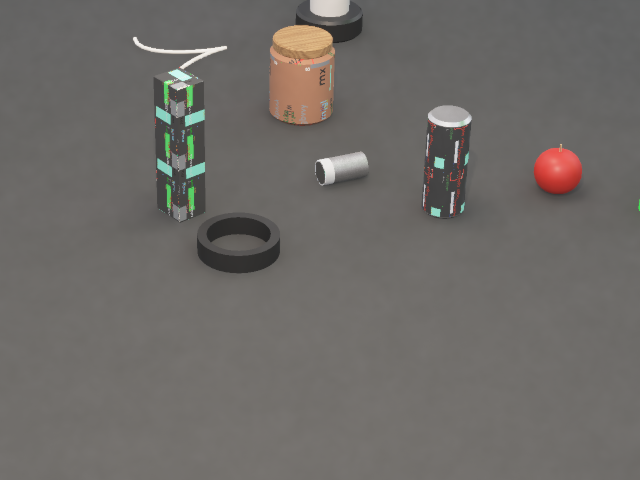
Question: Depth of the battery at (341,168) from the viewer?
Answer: 2.03 m.

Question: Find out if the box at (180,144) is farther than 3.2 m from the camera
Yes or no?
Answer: No.

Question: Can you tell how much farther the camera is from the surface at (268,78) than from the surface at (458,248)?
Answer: 0.38 m.

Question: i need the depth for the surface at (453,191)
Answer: 1.96 m.

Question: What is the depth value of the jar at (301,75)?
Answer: 2.14 m.

